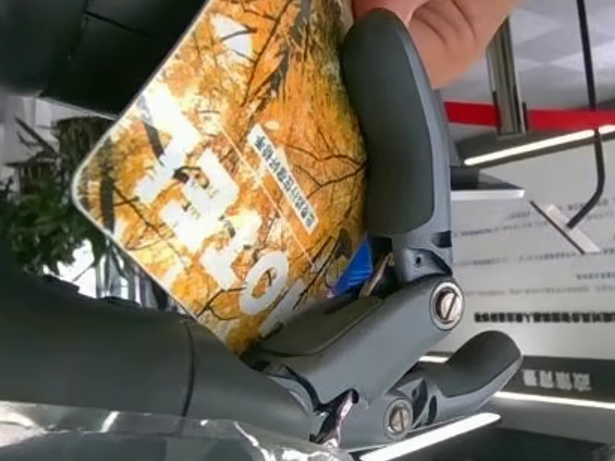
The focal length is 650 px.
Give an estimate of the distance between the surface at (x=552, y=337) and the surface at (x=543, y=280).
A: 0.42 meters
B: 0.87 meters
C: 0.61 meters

A

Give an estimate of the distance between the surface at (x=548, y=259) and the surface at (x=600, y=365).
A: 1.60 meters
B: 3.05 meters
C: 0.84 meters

C

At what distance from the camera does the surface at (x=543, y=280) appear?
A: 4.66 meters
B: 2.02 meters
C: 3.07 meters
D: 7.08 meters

A

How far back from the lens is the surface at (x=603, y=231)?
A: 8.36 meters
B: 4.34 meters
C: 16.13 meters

B

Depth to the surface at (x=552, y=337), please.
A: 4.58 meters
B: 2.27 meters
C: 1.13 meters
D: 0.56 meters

A

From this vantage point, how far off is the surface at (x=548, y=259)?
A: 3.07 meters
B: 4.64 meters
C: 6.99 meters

B

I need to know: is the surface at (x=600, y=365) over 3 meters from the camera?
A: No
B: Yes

B

